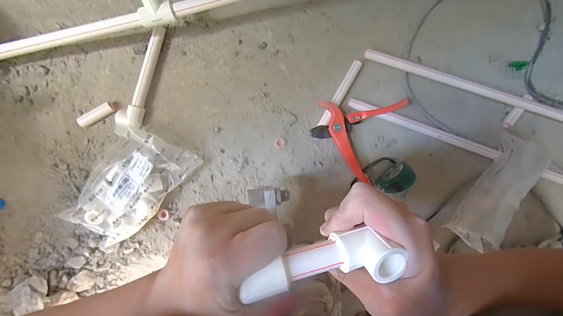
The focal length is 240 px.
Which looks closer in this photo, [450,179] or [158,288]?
[158,288]

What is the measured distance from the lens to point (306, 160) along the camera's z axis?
512 mm

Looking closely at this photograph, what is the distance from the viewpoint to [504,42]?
563 mm

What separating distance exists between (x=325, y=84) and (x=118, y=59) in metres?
0.414

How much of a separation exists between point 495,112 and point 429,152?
18.9cm

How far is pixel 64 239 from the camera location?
470 millimetres

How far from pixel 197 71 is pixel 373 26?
38.6 cm

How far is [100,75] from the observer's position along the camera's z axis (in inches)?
18.70

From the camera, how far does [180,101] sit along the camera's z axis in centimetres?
48.8

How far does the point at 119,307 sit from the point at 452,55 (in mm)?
714

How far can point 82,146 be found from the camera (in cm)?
47.0

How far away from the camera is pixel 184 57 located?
0.486 meters

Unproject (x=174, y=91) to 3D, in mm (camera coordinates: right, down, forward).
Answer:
(-214, -133, 486)

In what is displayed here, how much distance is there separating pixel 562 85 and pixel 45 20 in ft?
3.619

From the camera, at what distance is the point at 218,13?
1.589 ft

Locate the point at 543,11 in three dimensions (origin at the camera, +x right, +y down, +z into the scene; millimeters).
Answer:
(590, -331, 551)

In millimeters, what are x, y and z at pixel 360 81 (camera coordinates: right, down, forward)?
(170, -163, 524)

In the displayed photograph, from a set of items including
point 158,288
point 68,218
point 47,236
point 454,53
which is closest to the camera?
point 158,288

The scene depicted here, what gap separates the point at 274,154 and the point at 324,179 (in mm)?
118

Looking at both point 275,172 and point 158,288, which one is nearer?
point 158,288

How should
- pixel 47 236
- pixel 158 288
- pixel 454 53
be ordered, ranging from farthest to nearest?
1. pixel 454 53
2. pixel 47 236
3. pixel 158 288

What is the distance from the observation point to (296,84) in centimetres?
51.3

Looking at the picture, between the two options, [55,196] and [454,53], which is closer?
[55,196]
